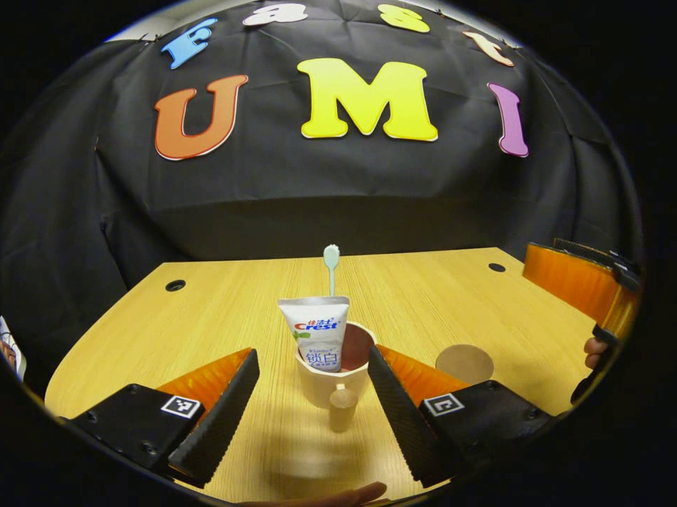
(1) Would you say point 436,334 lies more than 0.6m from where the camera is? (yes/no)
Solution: No.
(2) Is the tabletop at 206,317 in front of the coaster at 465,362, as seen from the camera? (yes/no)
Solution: No.
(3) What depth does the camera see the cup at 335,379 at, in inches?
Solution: It's roughly 5.9in from the lens.
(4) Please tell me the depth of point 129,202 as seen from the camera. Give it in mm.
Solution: Close to 408mm.
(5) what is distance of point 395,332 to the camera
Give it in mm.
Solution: The depth is 309mm.
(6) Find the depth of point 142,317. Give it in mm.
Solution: I'd say 291mm.
